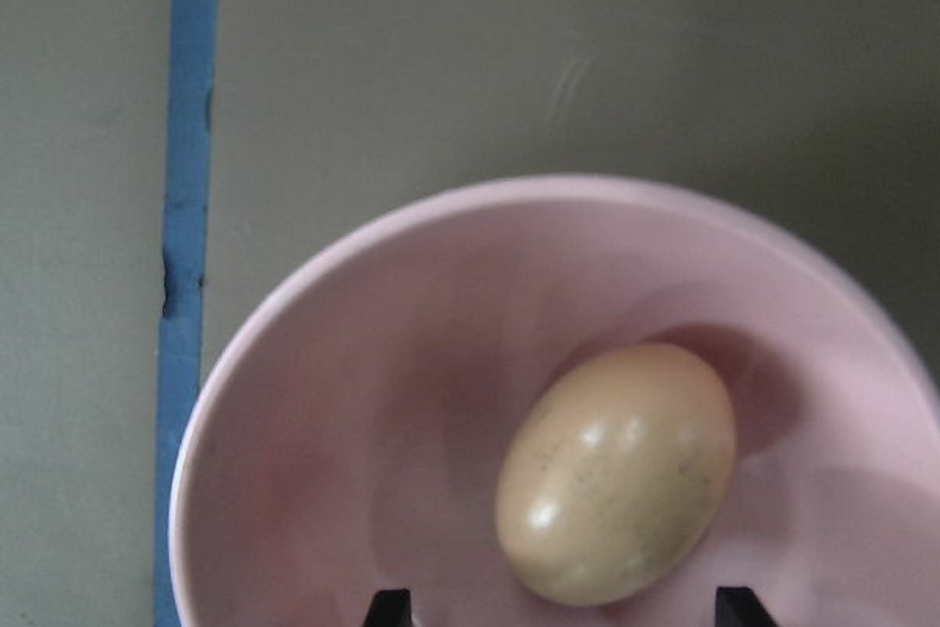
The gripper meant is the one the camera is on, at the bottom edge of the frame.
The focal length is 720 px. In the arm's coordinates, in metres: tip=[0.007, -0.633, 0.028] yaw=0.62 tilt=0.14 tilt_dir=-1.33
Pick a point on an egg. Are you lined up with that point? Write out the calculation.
Egg: pixel (617, 469)
Going straight down, the gripper lands at: (559, 590)
Gap right in the image ≈ 0.010 m
Gap up in the image ≈ 0.043 m
Image right, in the arm's axes = (cos(yaw), sin(yaw)) = (cos(0.62), sin(0.62)) = (0.814, 0.581)
Image up, in the arm's axes = (-sin(yaw), cos(yaw)) = (-0.581, 0.814)
Move = gap right · image right + gap up · image up = 0.010 · (0.814, 0.581) + 0.043 · (-0.581, 0.814) = (-0.017, 0.041) m
Target = tip + move = (0.007, -0.633) + (-0.017, 0.041) = (-0.010, -0.592) m
Length of the move = √((-0.017)² + 0.041²) = 0.044 m
Lined up (within 0.02 m)? 0.044 ≥ 0.02, so no
